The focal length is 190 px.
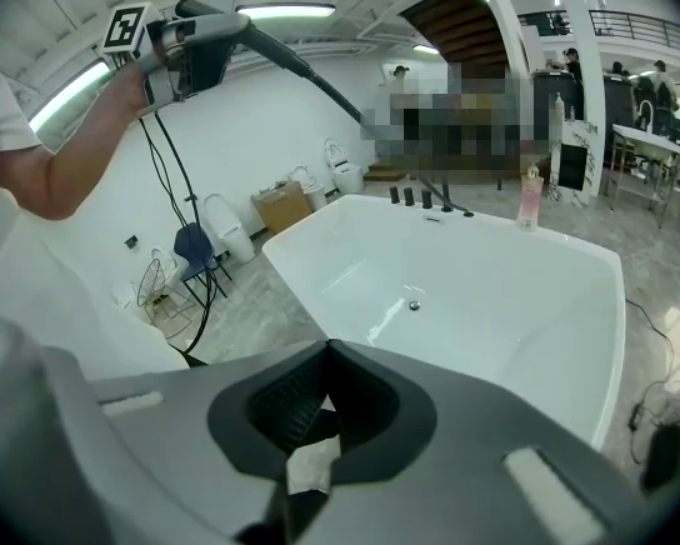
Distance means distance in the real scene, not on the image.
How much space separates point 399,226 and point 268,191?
2190mm

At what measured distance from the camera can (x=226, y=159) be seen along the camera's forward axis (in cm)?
219.8

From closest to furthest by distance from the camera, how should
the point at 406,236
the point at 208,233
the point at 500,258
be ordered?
1. the point at 500,258
2. the point at 406,236
3. the point at 208,233

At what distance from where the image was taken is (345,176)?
2.911 metres

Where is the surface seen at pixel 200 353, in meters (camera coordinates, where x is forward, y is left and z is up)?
(1.355, 1.187, -0.729)

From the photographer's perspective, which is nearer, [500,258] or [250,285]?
[500,258]

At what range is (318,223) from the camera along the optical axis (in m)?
1.226

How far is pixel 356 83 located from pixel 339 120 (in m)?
0.976

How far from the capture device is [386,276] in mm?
1212

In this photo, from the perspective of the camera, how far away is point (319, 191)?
105.98 inches

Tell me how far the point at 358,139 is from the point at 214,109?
2.602 m

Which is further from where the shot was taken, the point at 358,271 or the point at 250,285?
the point at 250,285

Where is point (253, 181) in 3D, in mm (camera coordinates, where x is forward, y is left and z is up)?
(2550, 1355, 1394)

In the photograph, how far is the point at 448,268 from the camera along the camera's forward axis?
32.95 inches

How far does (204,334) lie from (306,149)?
3054 mm

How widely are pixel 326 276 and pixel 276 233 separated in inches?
58.04

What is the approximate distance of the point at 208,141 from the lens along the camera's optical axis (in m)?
1.944

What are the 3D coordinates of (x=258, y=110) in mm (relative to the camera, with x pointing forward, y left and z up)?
(2096, 1237, 2431)

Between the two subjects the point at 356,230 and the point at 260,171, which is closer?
the point at 356,230

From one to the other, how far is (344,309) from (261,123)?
2972 millimetres

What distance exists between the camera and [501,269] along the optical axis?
2.042 ft

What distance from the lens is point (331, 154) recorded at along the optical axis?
9.742ft

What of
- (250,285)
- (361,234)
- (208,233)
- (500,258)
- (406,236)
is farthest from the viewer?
(208,233)
